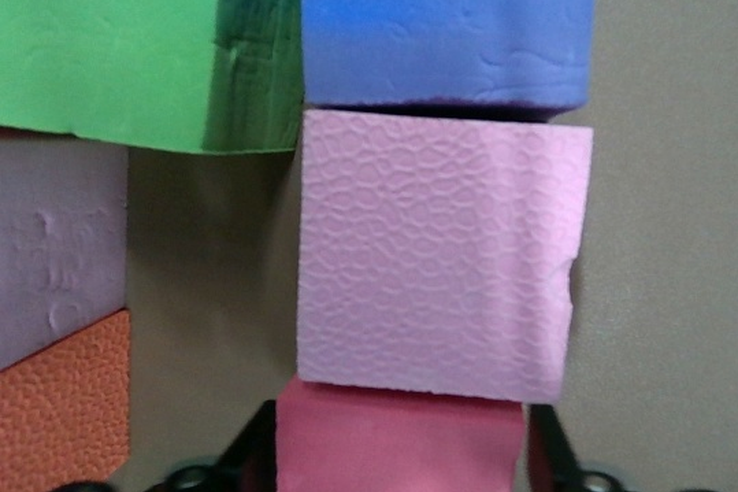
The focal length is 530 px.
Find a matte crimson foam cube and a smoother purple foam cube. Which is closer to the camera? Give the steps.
Matte crimson foam cube: pixel (397, 489), depth ≈ 12.4 cm
Smoother purple foam cube: pixel (445, 4), depth ≈ 10.4 cm
Compare the depths: 10.4 < 12.4
Closer: smoother purple foam cube
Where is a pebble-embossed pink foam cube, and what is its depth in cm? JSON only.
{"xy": [436, 251], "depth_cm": 11.0}
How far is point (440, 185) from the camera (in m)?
0.108
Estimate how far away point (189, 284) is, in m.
0.180
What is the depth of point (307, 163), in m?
0.110
